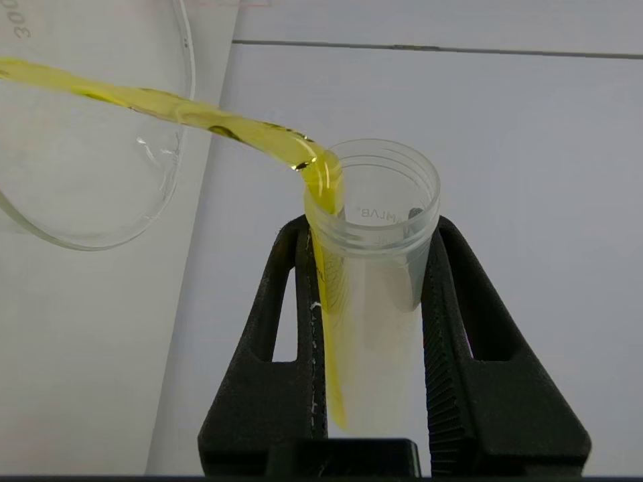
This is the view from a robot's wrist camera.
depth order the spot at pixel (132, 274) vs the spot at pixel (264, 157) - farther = The spot at pixel (264, 157)
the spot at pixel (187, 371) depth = 36.3 centimeters
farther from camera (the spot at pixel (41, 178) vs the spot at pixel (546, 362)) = The spot at pixel (546, 362)
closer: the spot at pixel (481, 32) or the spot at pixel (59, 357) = The spot at pixel (59, 357)
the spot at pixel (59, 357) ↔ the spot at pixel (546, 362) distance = 32.5 centimeters
